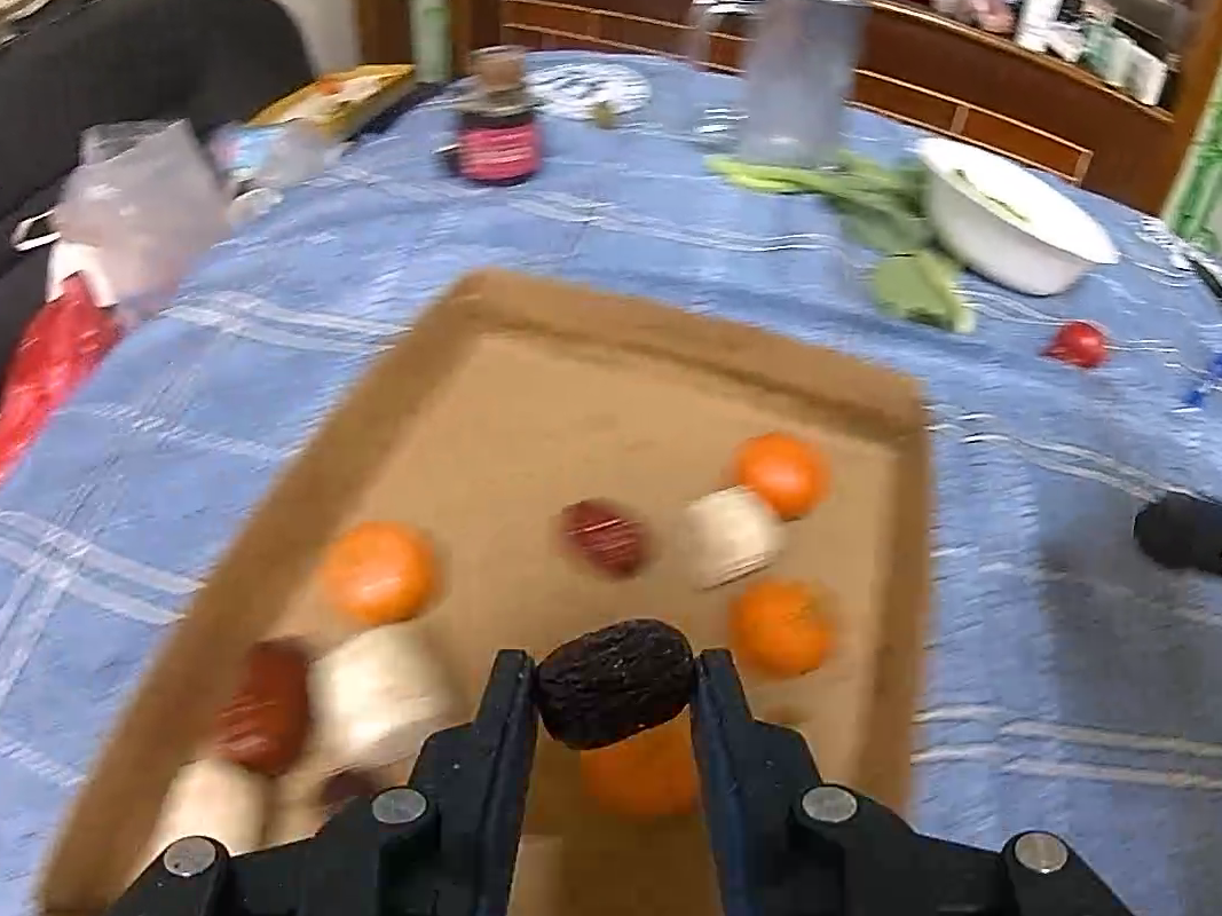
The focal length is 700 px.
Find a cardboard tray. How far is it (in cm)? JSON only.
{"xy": [525, 400], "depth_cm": 29.5}
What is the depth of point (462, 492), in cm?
26.1
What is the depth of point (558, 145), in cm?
47.1
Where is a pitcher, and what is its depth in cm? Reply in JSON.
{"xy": [811, 28], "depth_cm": 37.3}
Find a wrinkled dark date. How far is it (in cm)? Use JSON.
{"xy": [594, 528], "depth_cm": 23.3}
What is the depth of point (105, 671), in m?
0.197
